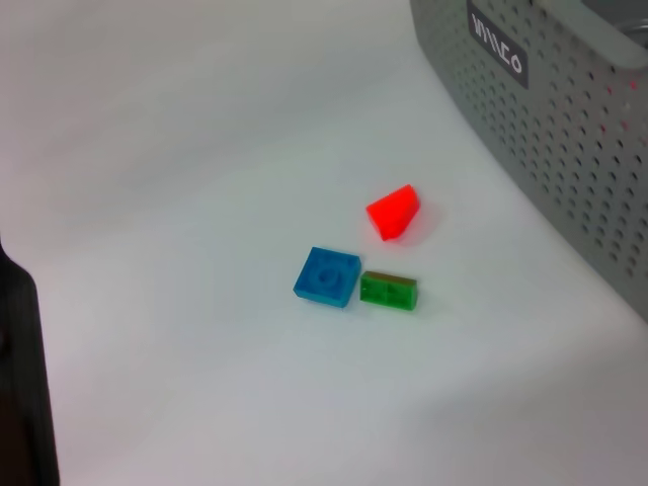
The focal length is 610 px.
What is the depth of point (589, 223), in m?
0.302
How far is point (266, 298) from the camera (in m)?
0.379
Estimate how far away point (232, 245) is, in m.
0.408
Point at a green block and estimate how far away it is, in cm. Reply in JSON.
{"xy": [381, 289], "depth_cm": 35.0}
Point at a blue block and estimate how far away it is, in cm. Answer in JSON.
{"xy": [329, 273], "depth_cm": 36.5}
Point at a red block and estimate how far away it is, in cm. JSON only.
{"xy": [392, 213], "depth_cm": 37.1}
